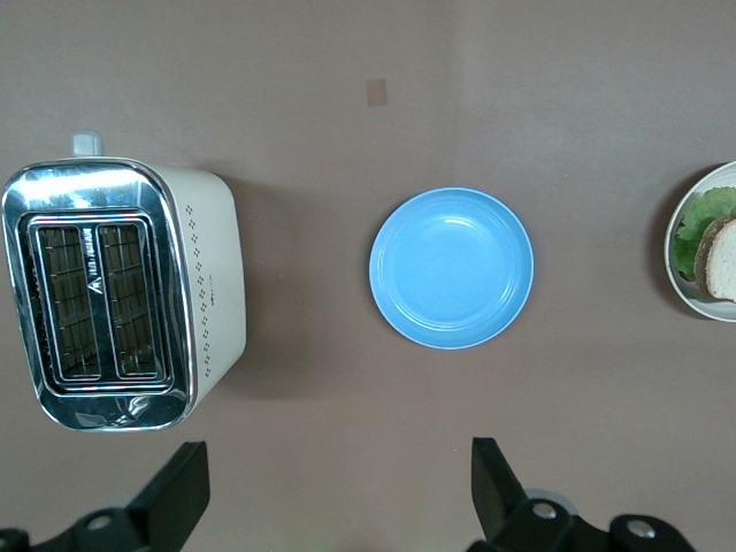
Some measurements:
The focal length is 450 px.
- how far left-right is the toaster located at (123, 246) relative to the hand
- Left by 21 cm
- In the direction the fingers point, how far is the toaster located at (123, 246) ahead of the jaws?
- 24 cm
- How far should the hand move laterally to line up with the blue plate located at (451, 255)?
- Right by 11 cm
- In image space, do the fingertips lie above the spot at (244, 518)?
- Yes
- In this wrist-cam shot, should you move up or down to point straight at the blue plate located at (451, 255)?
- Up
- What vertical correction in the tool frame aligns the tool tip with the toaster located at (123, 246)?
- Up by 7 cm
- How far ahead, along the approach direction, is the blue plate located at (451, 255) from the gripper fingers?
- 39 cm
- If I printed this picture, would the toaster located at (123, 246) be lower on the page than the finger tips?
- No
